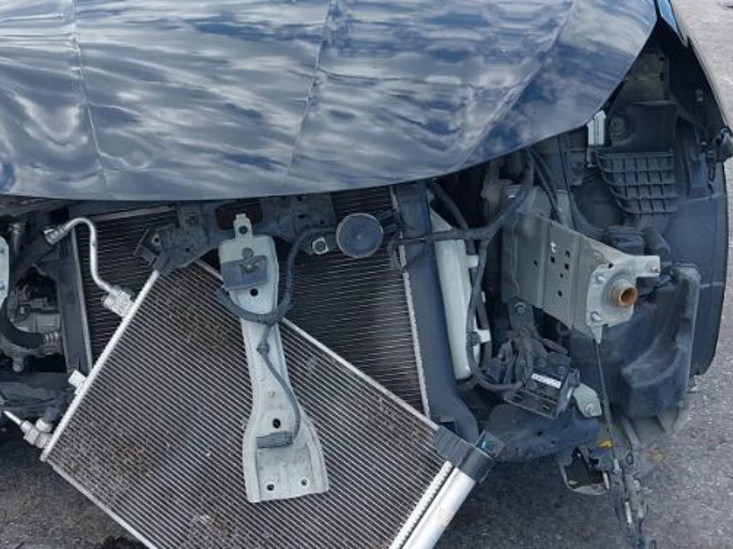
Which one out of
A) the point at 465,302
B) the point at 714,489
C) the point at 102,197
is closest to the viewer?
the point at 102,197

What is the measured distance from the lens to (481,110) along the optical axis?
7.87 feet

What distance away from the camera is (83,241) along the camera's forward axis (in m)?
2.65

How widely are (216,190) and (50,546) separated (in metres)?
1.12

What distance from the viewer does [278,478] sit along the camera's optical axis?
8.49ft

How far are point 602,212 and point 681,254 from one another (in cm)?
21

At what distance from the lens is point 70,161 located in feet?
7.46

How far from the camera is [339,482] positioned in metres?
2.59

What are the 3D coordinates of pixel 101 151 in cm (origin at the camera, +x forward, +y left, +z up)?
(228, 47, 22)

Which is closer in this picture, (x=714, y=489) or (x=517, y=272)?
(x=517, y=272)

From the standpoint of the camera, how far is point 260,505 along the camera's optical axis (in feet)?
8.52

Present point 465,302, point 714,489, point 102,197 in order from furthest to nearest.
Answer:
point 714,489
point 465,302
point 102,197

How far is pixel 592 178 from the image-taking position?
2927mm

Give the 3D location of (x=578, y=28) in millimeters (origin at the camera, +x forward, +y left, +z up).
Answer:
(2622, -422, 491)

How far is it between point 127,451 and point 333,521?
1.46ft

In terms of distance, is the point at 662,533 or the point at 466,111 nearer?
the point at 466,111

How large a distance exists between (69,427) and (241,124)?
787 mm

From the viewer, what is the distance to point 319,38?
2495mm

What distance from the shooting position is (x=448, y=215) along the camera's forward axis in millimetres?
2763

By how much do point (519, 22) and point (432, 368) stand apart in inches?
27.8

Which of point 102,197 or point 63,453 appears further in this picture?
point 63,453

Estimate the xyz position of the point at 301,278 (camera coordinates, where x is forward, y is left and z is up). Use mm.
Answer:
(2649, 132, -7)

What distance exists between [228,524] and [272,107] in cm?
84
